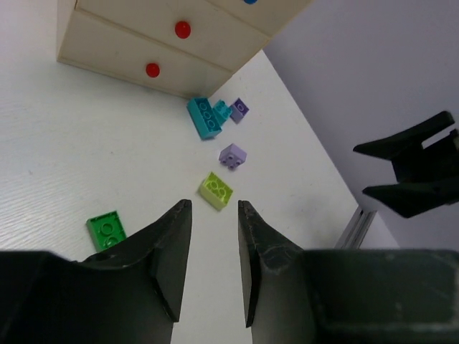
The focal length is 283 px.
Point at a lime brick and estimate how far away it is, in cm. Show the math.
Pixel: (216, 191)
Opposite edges: (203, 181), (227, 202)
Size in the image = sqrt((227 - 203)^2 + (202 - 181)^2) = 32 px
Physical size ≈ 4.8 cm
Depth = focal length * physical size / size in the image = 283 * 4.8 / 32 = 42.4 cm
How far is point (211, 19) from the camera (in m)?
0.335
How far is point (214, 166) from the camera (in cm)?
45.3
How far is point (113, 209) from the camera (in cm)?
32.5
